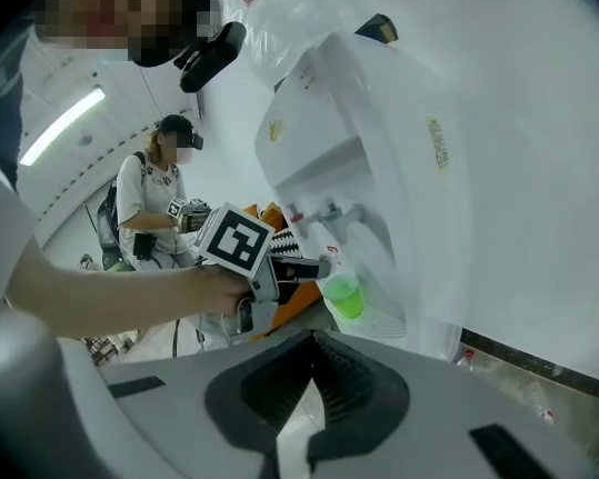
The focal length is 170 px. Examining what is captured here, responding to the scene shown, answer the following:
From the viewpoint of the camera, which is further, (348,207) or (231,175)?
(231,175)

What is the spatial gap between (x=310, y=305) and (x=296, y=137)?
83.3 centimetres

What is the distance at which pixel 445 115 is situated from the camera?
0.153 metres

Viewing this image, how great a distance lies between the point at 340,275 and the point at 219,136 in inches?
99.51

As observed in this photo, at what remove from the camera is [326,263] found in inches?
10.43

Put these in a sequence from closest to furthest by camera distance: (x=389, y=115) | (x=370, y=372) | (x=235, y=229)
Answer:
(x=370, y=372), (x=389, y=115), (x=235, y=229)

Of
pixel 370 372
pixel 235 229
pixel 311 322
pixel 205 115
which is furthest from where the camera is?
pixel 205 115

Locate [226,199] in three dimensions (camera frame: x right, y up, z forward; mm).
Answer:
(-1188, 648, 2609)

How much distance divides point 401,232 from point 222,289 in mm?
214

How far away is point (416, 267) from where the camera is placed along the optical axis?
153 mm

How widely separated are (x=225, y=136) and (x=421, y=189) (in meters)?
2.247

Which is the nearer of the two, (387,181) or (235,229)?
(387,181)

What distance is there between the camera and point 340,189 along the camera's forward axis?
8.46 inches

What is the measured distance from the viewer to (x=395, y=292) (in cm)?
22.2

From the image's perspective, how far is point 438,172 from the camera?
0.153 m

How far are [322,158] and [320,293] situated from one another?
78.8 cm

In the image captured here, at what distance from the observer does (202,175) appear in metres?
2.462

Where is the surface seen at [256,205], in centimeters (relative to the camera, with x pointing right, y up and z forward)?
(-55.6, 44.0, 211.7)

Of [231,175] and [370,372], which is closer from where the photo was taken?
[370,372]

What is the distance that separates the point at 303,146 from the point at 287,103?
0.057 metres

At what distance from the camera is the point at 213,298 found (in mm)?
193

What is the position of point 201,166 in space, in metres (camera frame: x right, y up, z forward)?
(-1.580, 1.179, 2.430)

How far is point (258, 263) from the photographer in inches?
6.94
